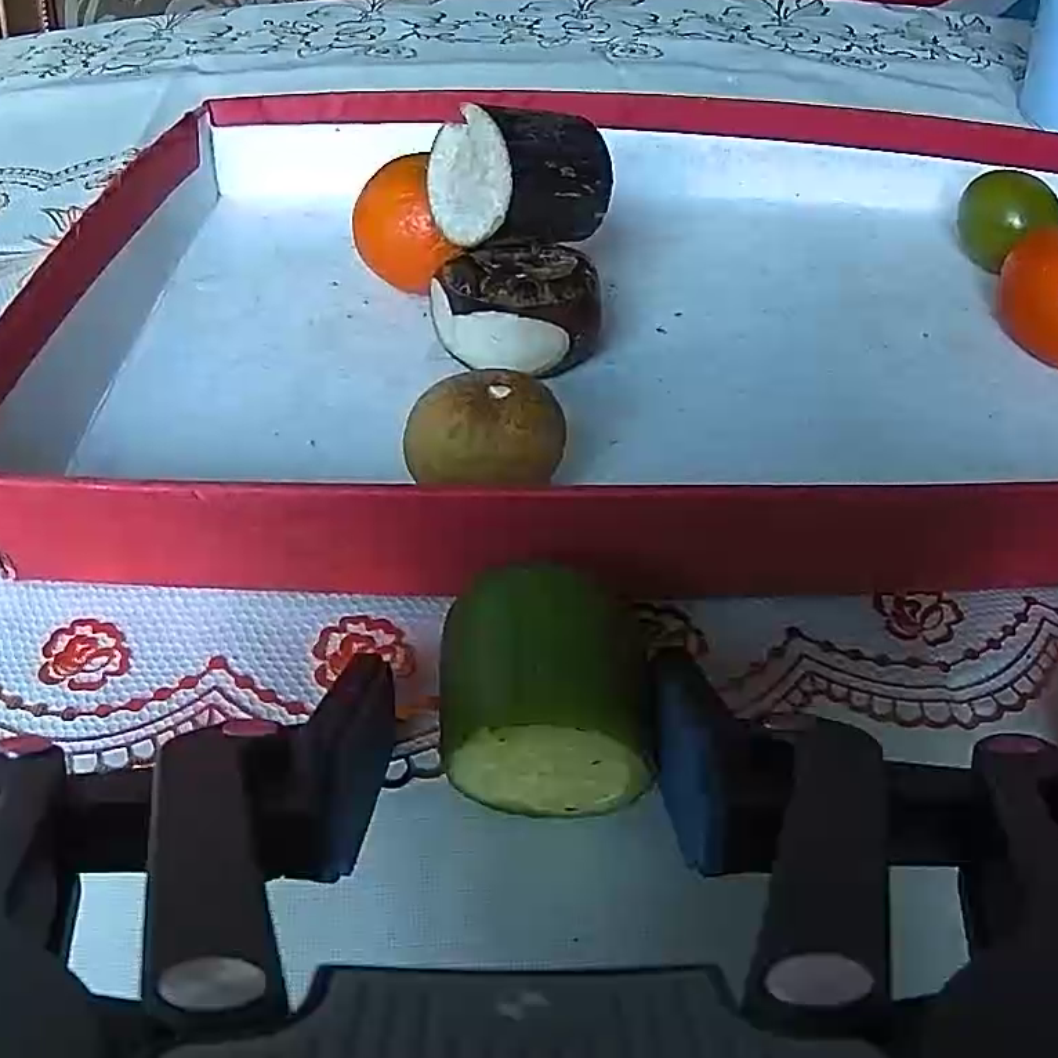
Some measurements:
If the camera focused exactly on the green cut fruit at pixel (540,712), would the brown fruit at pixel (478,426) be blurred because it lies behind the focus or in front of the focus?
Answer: Behind the focus.
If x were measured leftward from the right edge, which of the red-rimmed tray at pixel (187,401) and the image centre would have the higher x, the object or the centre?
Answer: The object.
